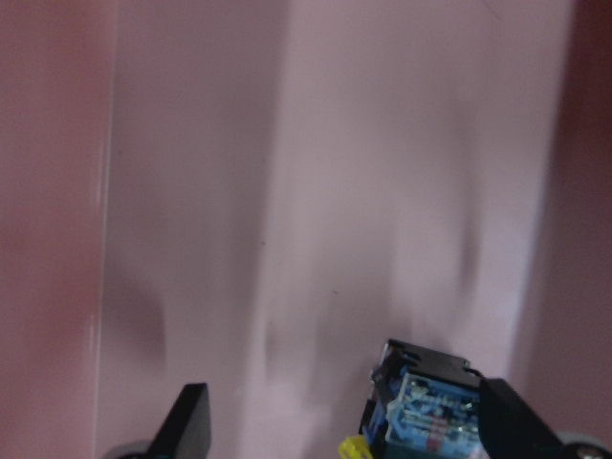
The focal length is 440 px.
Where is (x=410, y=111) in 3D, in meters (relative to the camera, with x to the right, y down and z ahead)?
(0.036, -0.042, 0.156)

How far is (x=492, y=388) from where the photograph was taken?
13.6cm

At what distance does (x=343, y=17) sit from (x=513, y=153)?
0.250ft

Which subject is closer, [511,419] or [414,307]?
[511,419]

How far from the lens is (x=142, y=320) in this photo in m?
0.163

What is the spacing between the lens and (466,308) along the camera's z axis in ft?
0.539

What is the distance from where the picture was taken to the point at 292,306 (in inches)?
6.44

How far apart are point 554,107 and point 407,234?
68 mm

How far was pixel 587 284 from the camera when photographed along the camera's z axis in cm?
16.3

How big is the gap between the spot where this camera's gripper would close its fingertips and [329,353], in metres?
0.014

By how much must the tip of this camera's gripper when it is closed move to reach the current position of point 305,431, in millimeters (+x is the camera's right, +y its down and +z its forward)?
(-13, 19, 9)

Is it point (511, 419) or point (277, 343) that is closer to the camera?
point (511, 419)

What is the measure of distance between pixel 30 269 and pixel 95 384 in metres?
0.057

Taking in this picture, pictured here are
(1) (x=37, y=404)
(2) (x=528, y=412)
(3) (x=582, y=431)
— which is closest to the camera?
(2) (x=528, y=412)

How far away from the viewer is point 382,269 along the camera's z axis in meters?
0.162

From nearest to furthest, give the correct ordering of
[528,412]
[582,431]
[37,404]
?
[528,412]
[37,404]
[582,431]

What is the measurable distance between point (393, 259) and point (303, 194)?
4.0 cm

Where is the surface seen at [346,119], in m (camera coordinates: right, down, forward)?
(0.014, -0.039, 0.156)

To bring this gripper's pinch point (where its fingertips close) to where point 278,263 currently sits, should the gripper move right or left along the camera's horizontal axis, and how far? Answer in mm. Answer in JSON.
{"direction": "left", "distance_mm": 23}

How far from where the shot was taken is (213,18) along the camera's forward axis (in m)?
0.151

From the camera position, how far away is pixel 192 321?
164 mm

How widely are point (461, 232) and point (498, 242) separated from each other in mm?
14

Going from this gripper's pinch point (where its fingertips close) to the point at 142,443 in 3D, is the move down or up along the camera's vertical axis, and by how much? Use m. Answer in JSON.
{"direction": "down", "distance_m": 0.024}

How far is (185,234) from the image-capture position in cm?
16.0

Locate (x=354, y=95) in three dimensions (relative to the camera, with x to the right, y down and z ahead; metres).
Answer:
(0.016, -0.047, 0.155)

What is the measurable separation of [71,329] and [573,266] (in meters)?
0.180
